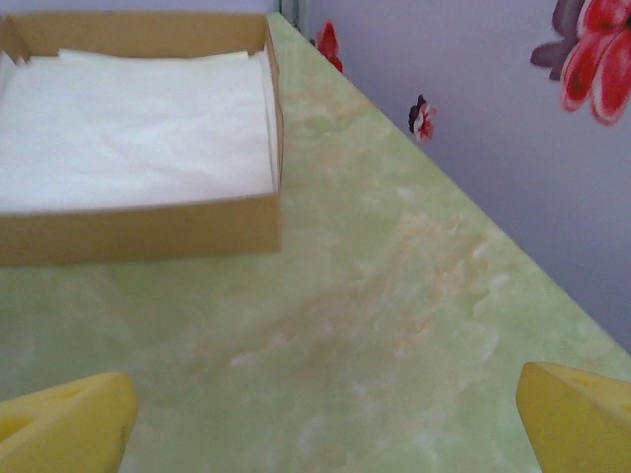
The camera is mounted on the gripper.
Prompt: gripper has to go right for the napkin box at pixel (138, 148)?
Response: Nope

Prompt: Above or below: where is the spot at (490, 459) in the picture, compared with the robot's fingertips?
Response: In the picture, the spot at (490, 459) is below the robot's fingertips.

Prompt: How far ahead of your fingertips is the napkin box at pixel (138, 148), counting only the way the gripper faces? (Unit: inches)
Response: Something like 8 inches.

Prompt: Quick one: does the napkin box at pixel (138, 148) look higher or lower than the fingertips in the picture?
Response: The napkin box at pixel (138, 148) is higher in the picture.

